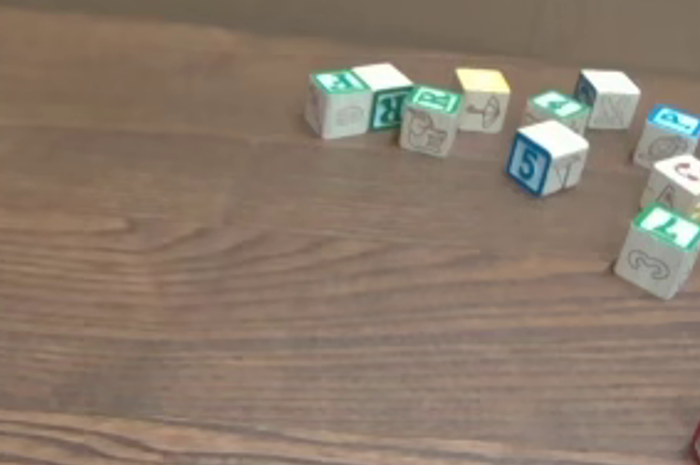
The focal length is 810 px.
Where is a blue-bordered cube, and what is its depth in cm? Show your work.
Location: (550, 152)
Edge pixels: (537, 193), (558, 122)
Apparent size = √((558 − 537)² + (193 − 122)²) = 74 px
Real size ≈ 4.4 cm
Distance from the camera = focal length × real size / apparent size = 810 × 4.4 / 74 = 48.2 cm
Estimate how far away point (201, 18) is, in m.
0.631
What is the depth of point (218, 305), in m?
0.353
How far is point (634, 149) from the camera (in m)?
0.514
